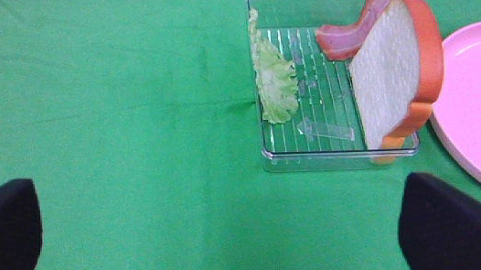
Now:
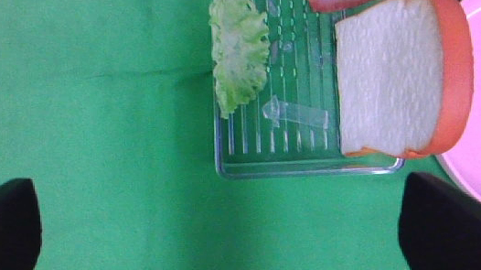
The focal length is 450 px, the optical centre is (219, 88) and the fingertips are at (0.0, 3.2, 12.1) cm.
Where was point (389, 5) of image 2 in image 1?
[378, 22]
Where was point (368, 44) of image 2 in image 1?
[371, 60]
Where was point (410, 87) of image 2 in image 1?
[400, 59]
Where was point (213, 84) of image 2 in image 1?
[256, 103]
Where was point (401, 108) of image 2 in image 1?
[399, 79]
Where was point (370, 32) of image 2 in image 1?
[371, 50]
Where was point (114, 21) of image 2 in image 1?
[179, 71]
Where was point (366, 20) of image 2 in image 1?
[366, 45]
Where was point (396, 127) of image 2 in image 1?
[399, 96]
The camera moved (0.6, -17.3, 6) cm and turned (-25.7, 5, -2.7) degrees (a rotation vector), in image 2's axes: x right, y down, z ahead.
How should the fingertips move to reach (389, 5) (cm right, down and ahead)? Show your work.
In image 1: (378, 22)
Lens distortion: small
Corrected for the turn = (378, 22) rotated by (25.7, -5, 2.7) degrees = (368, -201)
Parallax in y = -201 - 5 = -206 px
Pixels from centre = -201 - 88 = -289 px
Depth = (focal length * move down - pixels from centre * move ahead) / parallax = (450 * (-17.3) - (-289) * 6) / (-206) = (-7785 - (-1734)) / (-206) = -6051 / (-206) = 29.4 cm
Right of the camera = (x - centre x) * depth / focal length = (389 - 219) * 29.4 / 450 = 11.1 cm
Down from the camera = (y - centre y) * depth / focal length = (5 - 88) * 29.4 / 450 = -5.4 cm
Offset = (right, down, depth) - fingertips = (11.1, -5.4, 29.4) - (0.0, 3.2, 12.1) = (11.1, -8.6, 17.3) cm
If I closed now, would that point be between the fingertips? no
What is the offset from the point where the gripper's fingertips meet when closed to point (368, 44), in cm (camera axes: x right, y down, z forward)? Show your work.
In image 1: (371, 60)
Lens distortion: small
Corrected for the turn = (371, 60) rotated by (25.7, -5, 2.7) degrees = (352, -152)
Parallax in y = -152 - 44 = -196 px
Pixels from centre = -152 - 88 = -240 px
Depth = (focal length * move down - pixels from centre * move ahead) / parallax = (450 * (-17.3) - (-240) * 6) / (-196) = (-7785 - (-1440)) / (-196) = -6345 / (-196) = 32.4 cm
Right of the camera = (x - centre x) * depth / focal length = (368 - 219) * 32.4 / 450 = 10.7 cm
Down from the camera = (y - centre y) * depth / focal length = (44 - 88) * 32.4 / 450 = -3.2 cm
Offset = (right, down, depth) - fingertips = (10.7, -3.2, 32.4) - (0.0, 3.2, 12.1) = (10.7, -6.4, 20.3) cm
If I closed now, would that point be between the fingertips? no
